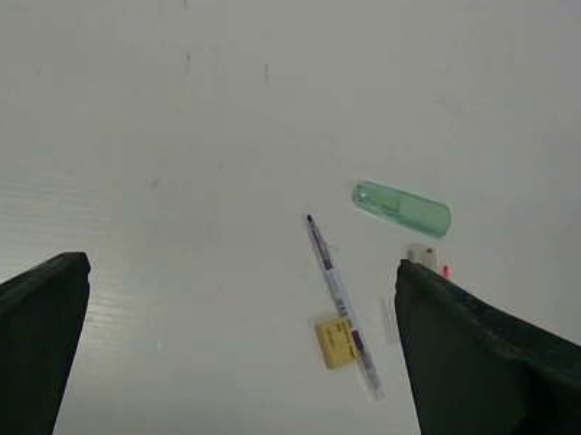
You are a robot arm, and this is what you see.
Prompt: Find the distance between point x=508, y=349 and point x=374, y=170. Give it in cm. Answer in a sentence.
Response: That's roughly 38.5 centimetres.

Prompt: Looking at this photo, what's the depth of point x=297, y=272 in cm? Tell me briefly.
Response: Approximately 42.1 centimetres.

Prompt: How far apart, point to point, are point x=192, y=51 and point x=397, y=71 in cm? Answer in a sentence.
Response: I'd say 18.3 centimetres.

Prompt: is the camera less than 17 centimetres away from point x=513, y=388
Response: Yes

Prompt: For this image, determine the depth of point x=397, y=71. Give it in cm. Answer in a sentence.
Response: That's 50.2 centimetres.

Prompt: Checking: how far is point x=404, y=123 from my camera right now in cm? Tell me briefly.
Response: 49.1 centimetres or so.

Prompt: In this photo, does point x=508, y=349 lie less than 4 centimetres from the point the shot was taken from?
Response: No

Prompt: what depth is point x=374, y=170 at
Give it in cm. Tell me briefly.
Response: Depth: 46.7 centimetres.

